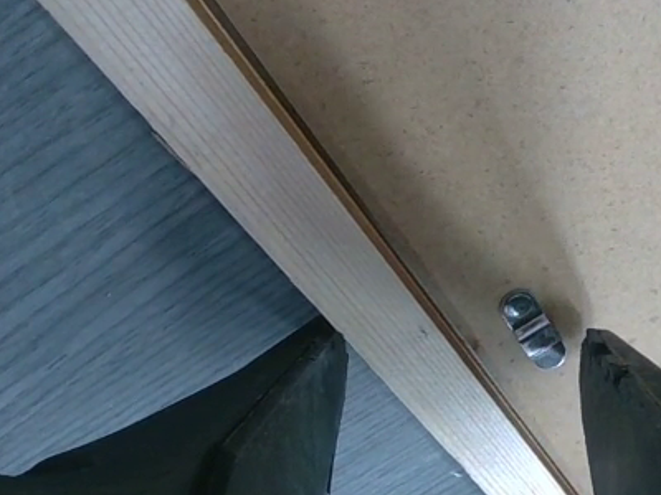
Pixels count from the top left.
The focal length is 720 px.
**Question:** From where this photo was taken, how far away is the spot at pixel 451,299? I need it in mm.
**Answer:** 139

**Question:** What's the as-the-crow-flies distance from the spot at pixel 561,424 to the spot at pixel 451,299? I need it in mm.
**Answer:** 50

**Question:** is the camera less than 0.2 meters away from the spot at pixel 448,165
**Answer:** yes

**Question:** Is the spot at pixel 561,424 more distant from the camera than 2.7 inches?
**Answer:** yes

